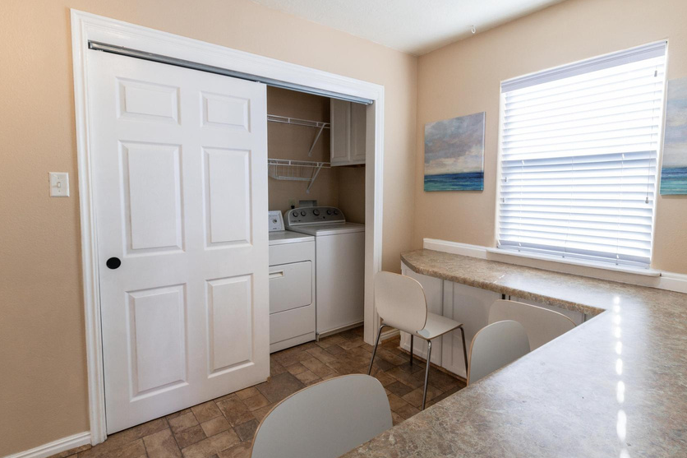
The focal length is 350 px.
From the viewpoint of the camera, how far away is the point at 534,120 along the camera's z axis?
2.27 meters

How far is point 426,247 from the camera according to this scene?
121 inches

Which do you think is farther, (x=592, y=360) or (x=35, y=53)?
(x=35, y=53)

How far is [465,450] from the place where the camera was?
0.67 metres

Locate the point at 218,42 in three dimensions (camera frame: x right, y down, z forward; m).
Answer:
(-0.73, -1.10, 2.09)

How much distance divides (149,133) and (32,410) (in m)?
1.44

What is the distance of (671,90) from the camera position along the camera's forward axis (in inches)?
65.7

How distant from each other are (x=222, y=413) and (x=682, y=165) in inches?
110

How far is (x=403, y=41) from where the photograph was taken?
107 inches

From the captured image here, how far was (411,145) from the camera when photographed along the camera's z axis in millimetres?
3059

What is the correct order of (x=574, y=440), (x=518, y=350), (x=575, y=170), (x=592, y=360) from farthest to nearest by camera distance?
(x=575, y=170)
(x=518, y=350)
(x=592, y=360)
(x=574, y=440)

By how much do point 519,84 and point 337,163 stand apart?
6.04 feet

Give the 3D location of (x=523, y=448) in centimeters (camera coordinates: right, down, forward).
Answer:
(35, 42, 67)

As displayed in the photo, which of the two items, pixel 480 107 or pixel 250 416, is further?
pixel 480 107

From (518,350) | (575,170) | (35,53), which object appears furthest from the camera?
(575,170)

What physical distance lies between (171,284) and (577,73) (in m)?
2.70

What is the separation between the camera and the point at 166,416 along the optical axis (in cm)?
212

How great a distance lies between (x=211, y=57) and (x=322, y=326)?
221 cm

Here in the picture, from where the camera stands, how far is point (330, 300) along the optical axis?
3162 millimetres

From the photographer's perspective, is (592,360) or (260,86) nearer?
(592,360)

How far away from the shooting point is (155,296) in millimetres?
2037

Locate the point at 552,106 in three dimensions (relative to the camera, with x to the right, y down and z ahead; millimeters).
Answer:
(1343, -784, 2178)

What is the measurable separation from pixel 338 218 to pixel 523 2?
246 cm
